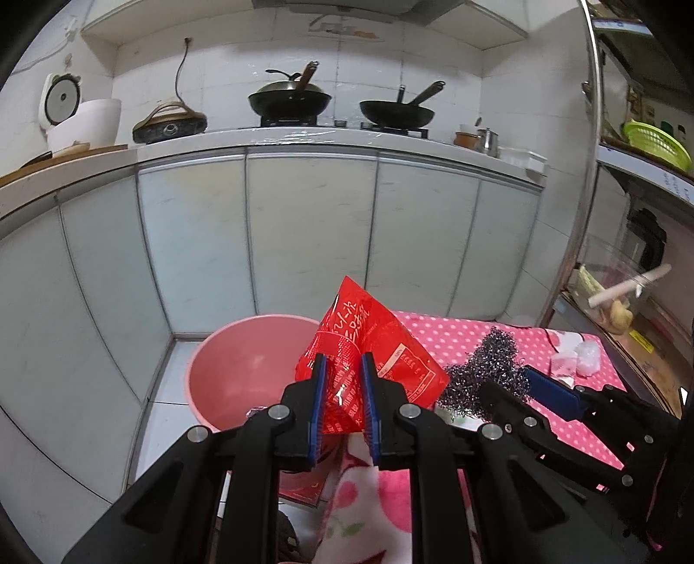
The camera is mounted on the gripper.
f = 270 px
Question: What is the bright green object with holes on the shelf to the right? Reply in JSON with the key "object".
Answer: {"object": "basket"}

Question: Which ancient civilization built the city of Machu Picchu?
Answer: The Inca civilization built Machu Picchu.

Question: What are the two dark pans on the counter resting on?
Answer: Stove burners

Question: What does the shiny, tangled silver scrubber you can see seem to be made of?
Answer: Metal, probably steel

Question: Pick the farther one: the spot at [229, 80] or the pink bin at [243, 369]. Answer in a sentence.
Answer: The spot at [229, 80] is further.

Question: Could you tell me how far apart the pink bin at [243, 369] and the red snack wrapper at [369, 343] really are? (Unit: cm) Tell me briefly.
Answer: Looks like 33.0 cm.

